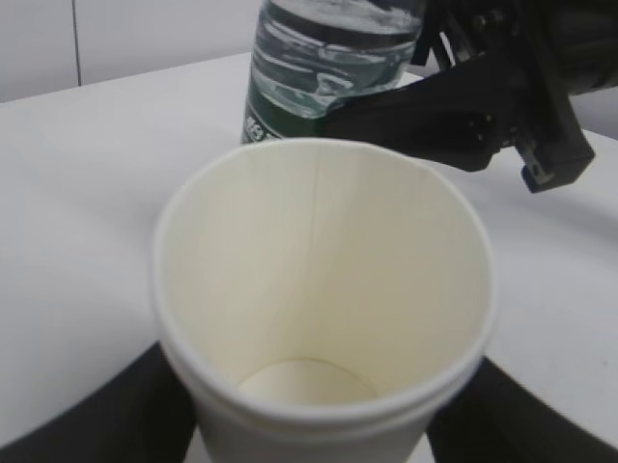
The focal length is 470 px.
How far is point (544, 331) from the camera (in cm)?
24.5
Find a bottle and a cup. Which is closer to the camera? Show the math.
Bottle: at (324, 53), depth ≈ 16.7 cm
Cup: at (324, 286), depth ≈ 13.8 cm
Depths: 13.8 < 16.7
Closer to the camera: cup
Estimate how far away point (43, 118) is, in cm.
35.4
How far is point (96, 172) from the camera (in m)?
0.302
